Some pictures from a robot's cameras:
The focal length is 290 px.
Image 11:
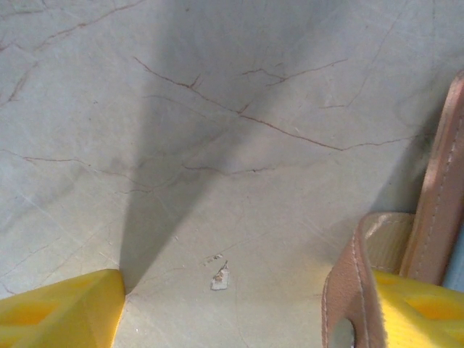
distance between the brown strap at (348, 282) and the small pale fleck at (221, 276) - 4 centimetres
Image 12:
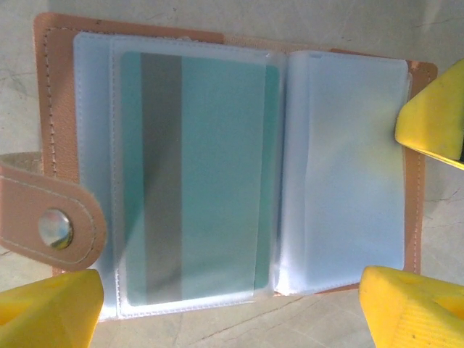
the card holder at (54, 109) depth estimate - 9 centimetres
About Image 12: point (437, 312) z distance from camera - 6 centimetres
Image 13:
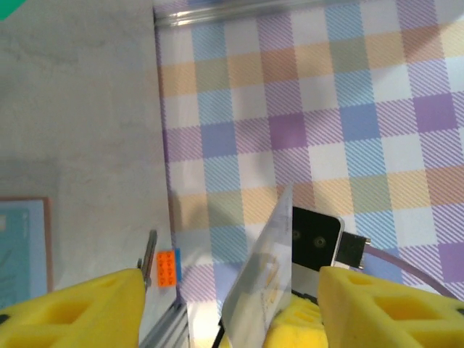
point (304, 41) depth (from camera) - 73 centimetres
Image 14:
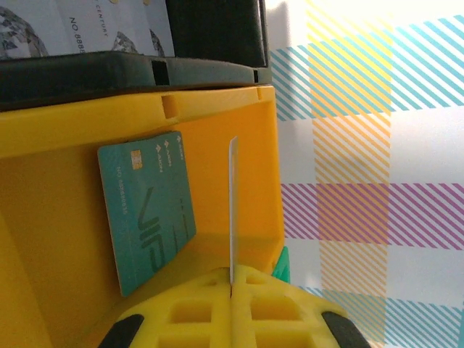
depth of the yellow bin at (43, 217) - 12 centimetres
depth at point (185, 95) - 9 centimetres
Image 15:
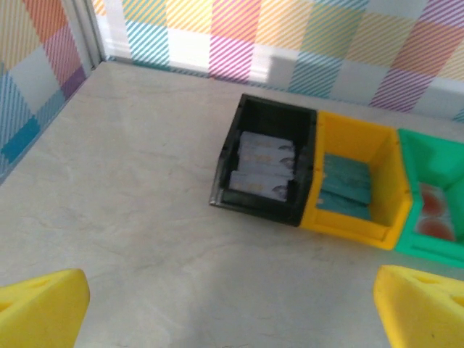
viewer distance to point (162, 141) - 48 centimetres
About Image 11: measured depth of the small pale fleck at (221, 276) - 9 centimetres
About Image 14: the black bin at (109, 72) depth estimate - 7 centimetres
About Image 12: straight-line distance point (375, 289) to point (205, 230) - 6 centimetres
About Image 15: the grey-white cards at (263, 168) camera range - 44 centimetres
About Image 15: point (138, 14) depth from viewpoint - 55 centimetres
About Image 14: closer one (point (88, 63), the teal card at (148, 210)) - Point (88, 63)
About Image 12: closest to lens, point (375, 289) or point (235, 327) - Point (375, 289)
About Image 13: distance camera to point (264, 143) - 72 centimetres
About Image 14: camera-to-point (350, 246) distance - 40 centimetres
